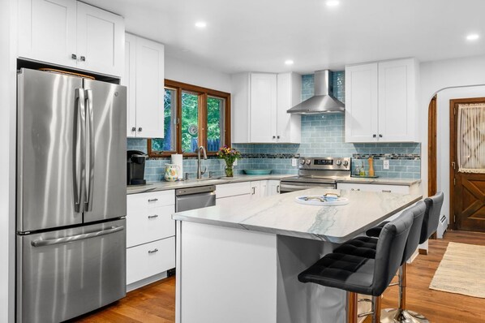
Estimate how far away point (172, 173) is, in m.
4.445
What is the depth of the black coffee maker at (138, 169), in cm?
388.6
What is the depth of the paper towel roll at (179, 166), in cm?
451.2
